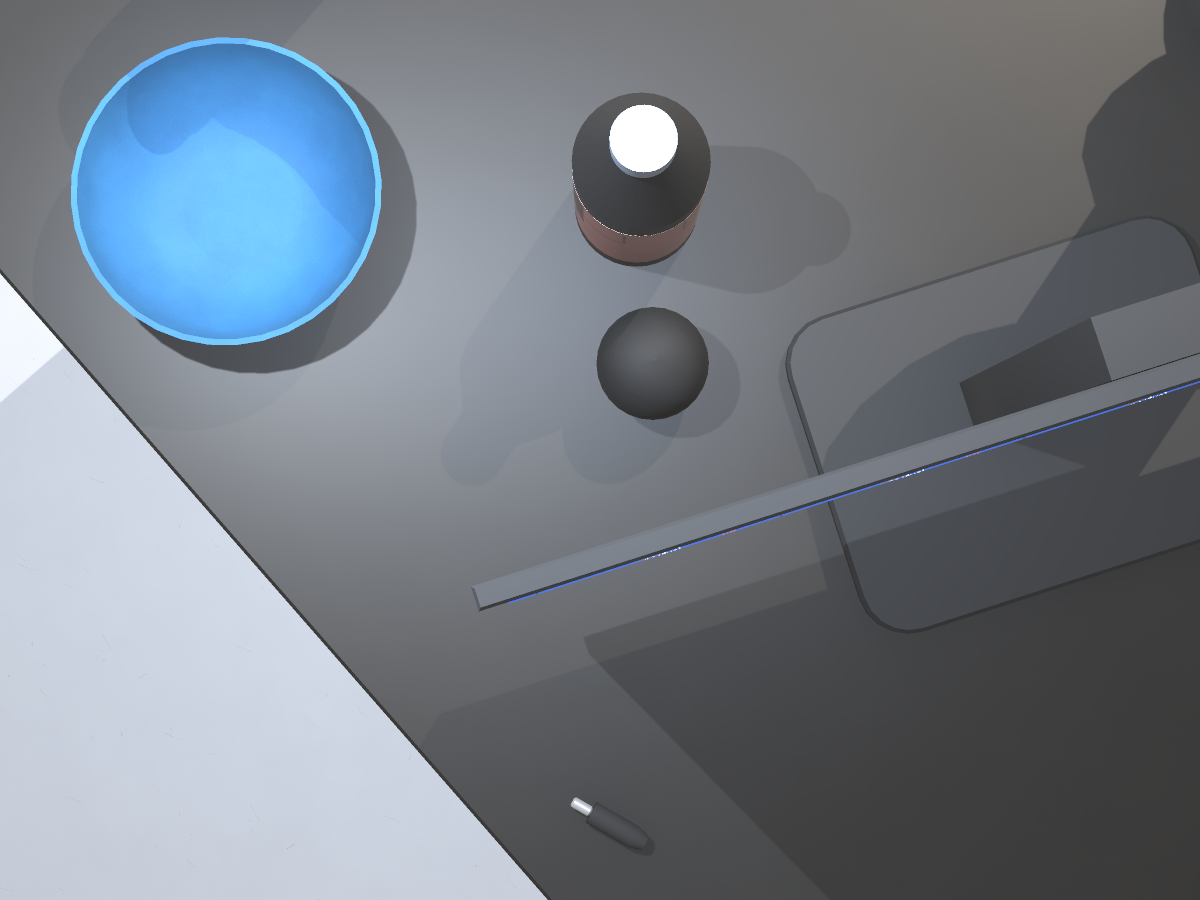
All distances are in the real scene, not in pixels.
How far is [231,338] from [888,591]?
0.35 metres

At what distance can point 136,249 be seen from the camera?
1.00 meters

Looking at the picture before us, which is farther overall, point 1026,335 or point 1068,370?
point 1026,335

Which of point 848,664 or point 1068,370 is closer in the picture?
point 1068,370

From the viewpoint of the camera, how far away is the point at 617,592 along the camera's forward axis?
101.3 cm

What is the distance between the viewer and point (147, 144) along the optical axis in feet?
3.31

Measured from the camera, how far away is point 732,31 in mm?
1030

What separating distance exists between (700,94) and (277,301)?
24.5 cm

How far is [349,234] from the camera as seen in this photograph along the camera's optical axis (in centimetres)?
100.3

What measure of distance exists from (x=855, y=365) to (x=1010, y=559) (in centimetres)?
12.7

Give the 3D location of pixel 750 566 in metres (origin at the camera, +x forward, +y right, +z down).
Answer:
(1.014, 0.078, 0.060)

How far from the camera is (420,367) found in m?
1.02

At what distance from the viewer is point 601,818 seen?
995 millimetres

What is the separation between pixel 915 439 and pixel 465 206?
10.33 inches

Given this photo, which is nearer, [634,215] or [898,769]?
[634,215]

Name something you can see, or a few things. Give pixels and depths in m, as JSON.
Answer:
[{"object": "bowl", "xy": [226, 191], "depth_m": 1.021}, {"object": "monitor", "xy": [1004, 494], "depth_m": 1.006}]

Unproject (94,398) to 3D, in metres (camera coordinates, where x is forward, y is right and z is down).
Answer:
(1.674, -0.430, -0.044)

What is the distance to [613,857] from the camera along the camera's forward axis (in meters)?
1.01
